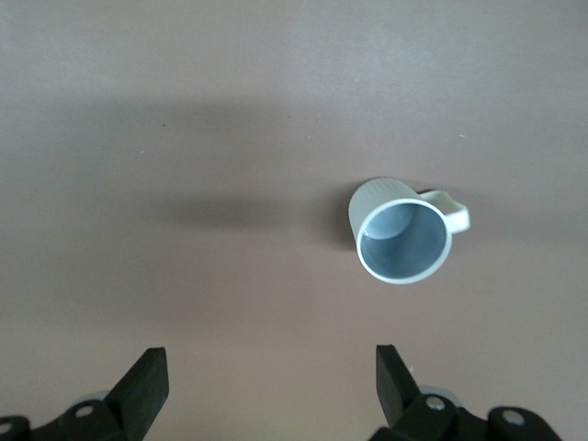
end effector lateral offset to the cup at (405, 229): 13.8 centimetres to the right
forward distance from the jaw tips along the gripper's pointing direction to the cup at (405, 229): 24.5 centimetres
